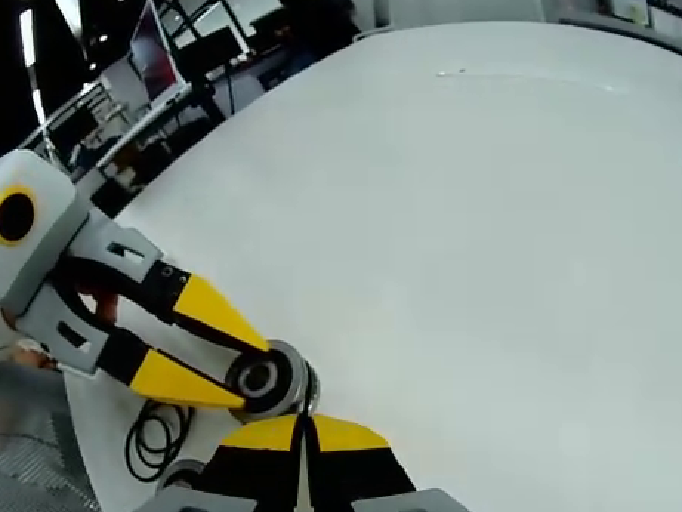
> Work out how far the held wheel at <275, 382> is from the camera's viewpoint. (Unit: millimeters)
122 millimeters
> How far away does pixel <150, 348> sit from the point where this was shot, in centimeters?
11.1 centimeters
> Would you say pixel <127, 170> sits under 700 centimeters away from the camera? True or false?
true
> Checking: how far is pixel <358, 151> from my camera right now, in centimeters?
28.2 centimeters
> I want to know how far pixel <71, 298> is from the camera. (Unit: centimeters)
12.2 centimeters
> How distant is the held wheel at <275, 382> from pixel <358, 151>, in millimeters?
224 millimeters
